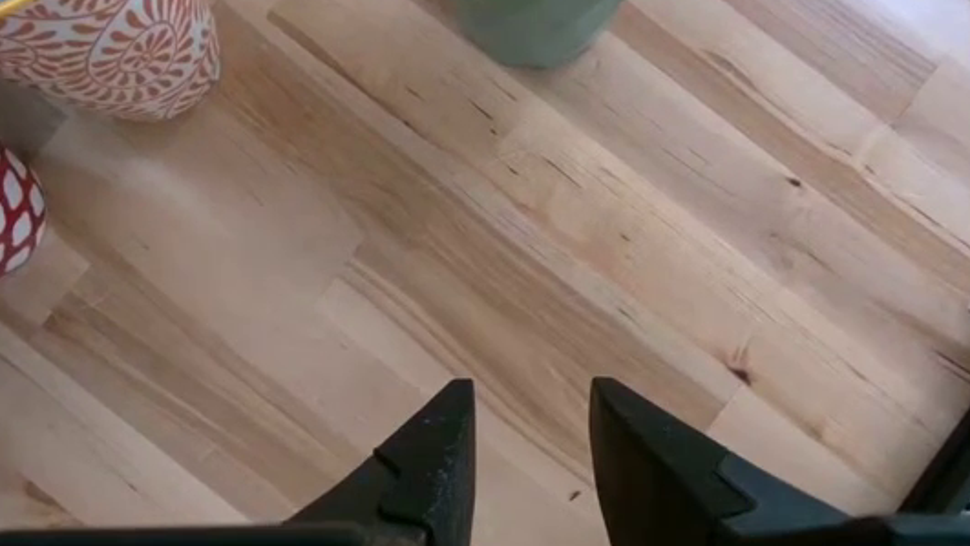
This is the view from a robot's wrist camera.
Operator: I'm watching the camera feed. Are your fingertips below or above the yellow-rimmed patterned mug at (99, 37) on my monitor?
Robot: Below.
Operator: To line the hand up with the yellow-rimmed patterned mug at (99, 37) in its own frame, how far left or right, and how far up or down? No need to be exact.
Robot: Left 13 centimeters, up 7 centimeters.
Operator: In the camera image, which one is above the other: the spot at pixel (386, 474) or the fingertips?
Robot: The fingertips.
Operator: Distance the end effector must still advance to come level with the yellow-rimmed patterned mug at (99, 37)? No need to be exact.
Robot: 10 centimeters.
